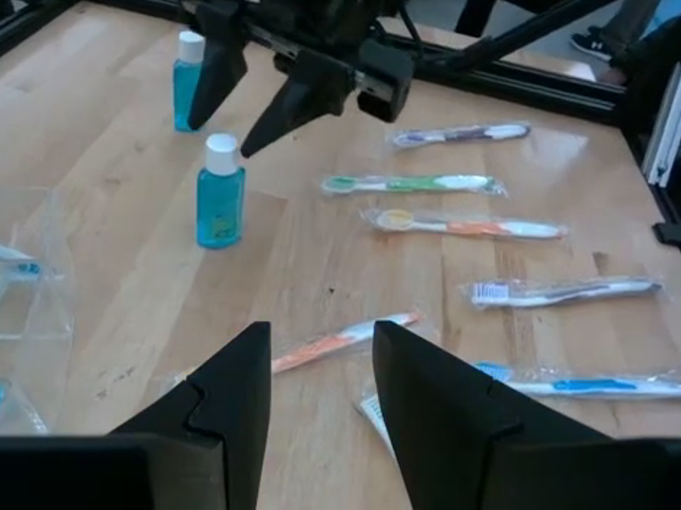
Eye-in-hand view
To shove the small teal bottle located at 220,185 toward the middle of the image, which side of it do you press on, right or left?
Left.

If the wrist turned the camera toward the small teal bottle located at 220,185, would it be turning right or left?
Left.

